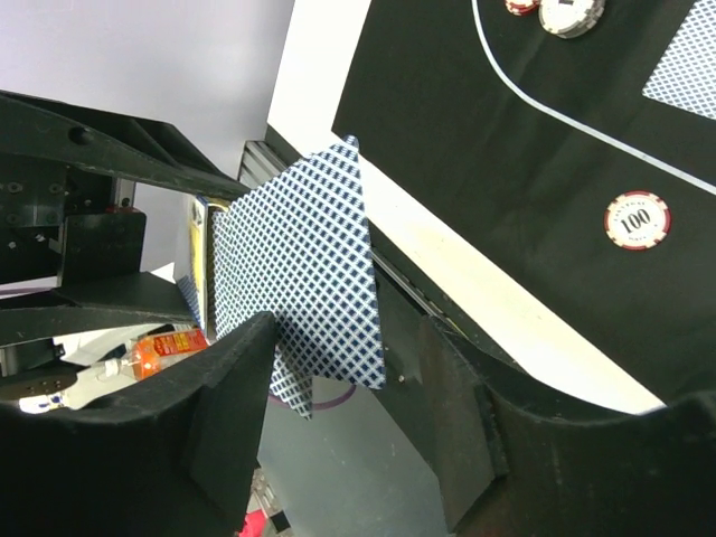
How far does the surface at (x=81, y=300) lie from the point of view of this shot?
22.2 centimetres
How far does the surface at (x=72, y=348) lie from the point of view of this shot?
46.6 centimetres
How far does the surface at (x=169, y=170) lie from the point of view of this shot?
20.7 centimetres
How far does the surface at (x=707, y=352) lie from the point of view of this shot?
27.3 centimetres
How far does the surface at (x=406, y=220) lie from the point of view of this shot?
47.2 centimetres
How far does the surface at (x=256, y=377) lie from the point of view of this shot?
12.3 centimetres
